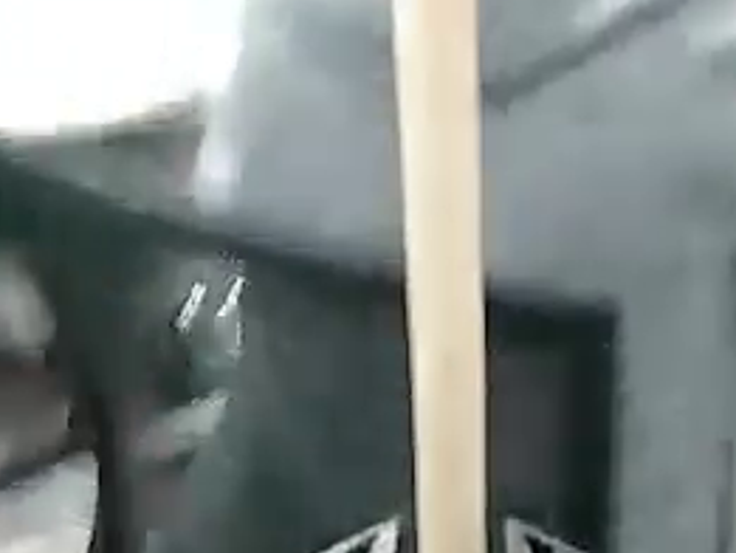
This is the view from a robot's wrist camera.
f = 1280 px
closest to cam between the point at (x=227, y=512) and the point at (x=52, y=495)? Answer in JSON.
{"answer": "point at (x=227, y=512)"}
closest to cam between the point at (x=7, y=531) and the point at (x=164, y=495)? Answer in JSON.
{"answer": "point at (x=164, y=495)"}
So how far away from us is the point at (x=342, y=506) in this picture in cm? Answer in JSON.
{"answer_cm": 78.7}
How far does the camera sit from the point at (x=300, y=444) in cm? Answer in JSON.
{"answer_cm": 78.7}
I want to know how far the point at (x=325, y=526) is from the camera. Give it in cm. Answer in JSON.
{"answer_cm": 79.8}
How much is the distance from the point at (x=52, y=495) to the point at (x=300, y=444) in cm? Answer in JSON.
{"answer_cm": 151.5}
Measure how far the point at (x=227, y=512) and the point at (x=7, y=531) are from each other. Give it in cm. Answer in JSON.
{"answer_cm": 134.4}
